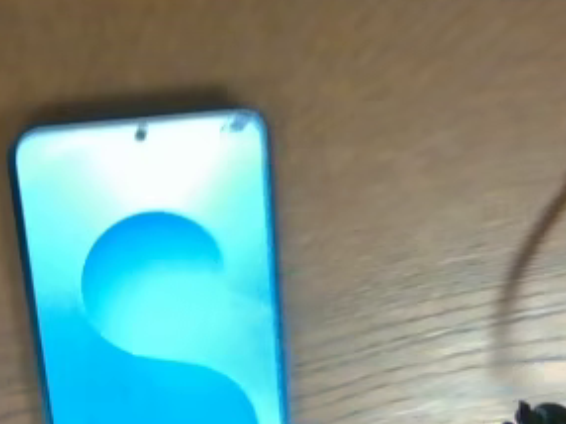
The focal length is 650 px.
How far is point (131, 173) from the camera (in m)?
0.19
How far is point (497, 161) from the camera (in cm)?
21.6
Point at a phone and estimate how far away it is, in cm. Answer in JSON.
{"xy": [141, 191], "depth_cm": 18.7}
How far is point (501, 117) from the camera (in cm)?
21.4
